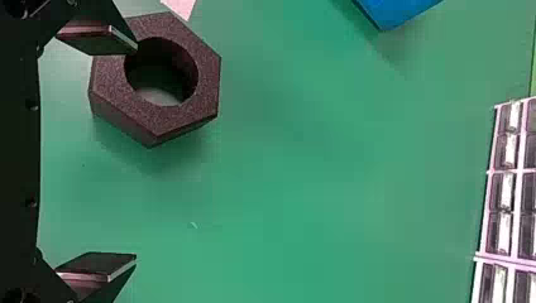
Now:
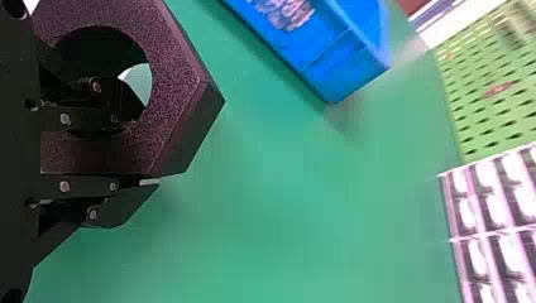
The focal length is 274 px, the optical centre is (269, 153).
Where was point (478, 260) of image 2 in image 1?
[506, 193]
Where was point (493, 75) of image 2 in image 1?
out of view
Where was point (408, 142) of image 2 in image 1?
[467, 70]
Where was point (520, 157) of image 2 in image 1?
out of view
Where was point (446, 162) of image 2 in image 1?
[509, 92]
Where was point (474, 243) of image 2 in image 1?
[508, 177]
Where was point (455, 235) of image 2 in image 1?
[492, 168]
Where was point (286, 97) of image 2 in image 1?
[336, 26]
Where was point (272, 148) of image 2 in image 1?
[317, 81]
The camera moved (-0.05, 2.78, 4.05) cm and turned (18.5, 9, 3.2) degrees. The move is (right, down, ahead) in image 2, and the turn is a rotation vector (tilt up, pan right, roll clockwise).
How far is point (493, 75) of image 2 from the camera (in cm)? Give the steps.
Same point in image 1: out of view, so can't triangulate
Depth ~ 86.5 cm
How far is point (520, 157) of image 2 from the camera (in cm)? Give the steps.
Same point in image 1: out of view, so can't triangulate
Depth ~ 50.5 cm
